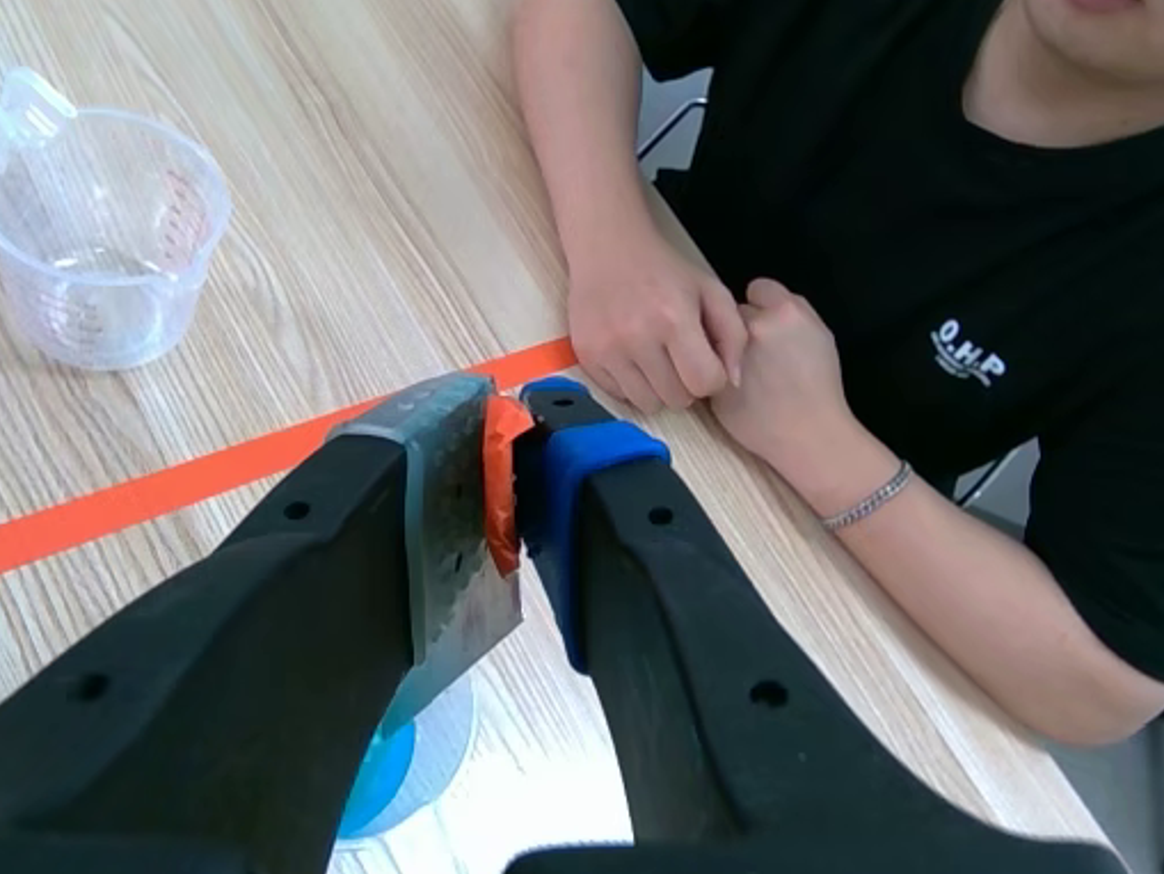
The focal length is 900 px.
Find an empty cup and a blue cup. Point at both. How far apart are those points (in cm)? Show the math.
Empty cup: at (97, 239), depth ≈ 43.0 cm
Blue cup: at (383, 774), depth ≈ 35.2 cm
Gap in the image plane ≈ 27.5 cm
Depth gap = 43.0 - 35.2 = 7.8 cm
Total distance = √(gap in the image plane² + depth gap²) = √(27.5² + 7.8²) = 28.6 cm
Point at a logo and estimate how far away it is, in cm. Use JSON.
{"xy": [970, 351], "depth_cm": 57.9}
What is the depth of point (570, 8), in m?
0.613
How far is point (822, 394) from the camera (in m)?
0.555
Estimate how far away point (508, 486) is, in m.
0.122
